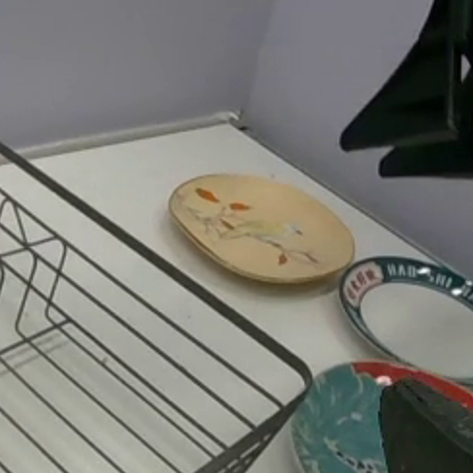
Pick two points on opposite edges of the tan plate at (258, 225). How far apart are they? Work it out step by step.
True size ~ 20.5 cm
Opposite edges: (169, 203), (354, 255)
Size in the image = sqrt((354 - 169)**2 + (255 - 203)**2) = 192 px
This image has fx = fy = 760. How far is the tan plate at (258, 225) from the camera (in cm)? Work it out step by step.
Depth = focal length * true size / size in the image = 760 * 20.5 / 192 = 81.1 cm
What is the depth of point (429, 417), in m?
0.118
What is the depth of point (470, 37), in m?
0.446
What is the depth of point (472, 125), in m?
0.468
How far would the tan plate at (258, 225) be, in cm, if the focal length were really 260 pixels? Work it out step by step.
Depth = focal length * true size / size in the image = 260 * 20.5 / 192 = 27.8 cm
